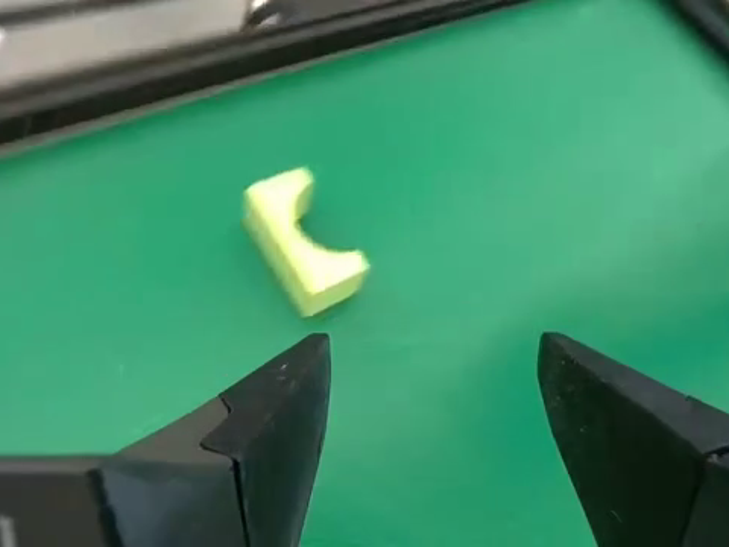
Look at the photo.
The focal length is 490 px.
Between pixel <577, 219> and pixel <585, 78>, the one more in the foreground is pixel <577, 219>.
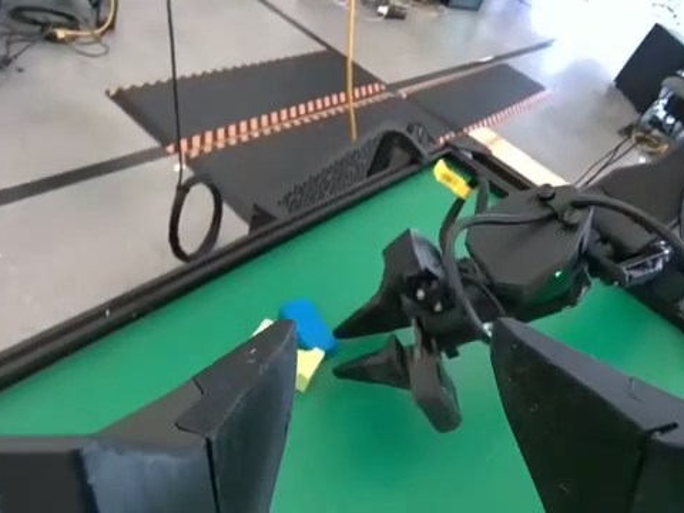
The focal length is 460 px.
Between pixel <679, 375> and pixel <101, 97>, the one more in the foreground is pixel <679, 375>.
